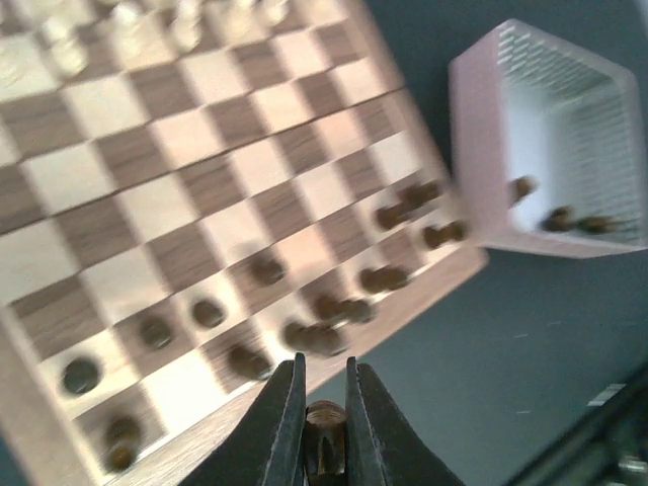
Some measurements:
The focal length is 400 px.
> Which sits further from the lens, the spot at (130, 123) or the spot at (378, 425)?
the spot at (130, 123)
> Which one is closer up, the spot at (268, 122) or the spot at (426, 114)?
the spot at (268, 122)
> What depth does the camera see the spot at (210, 230) at, in millimetres?
about 214 mm
> For the log: distance between the spot at (268, 122) and the spot at (210, 230), in millimetres?
about 76 mm
> I want the one farther from the camera, the spot at (619, 359) or the spot at (7, 425).
the spot at (619, 359)
> Please compute the straight-line distance between the spot at (7, 425) and the spot at (426, 114). I need it in millimetres.
about 326 mm
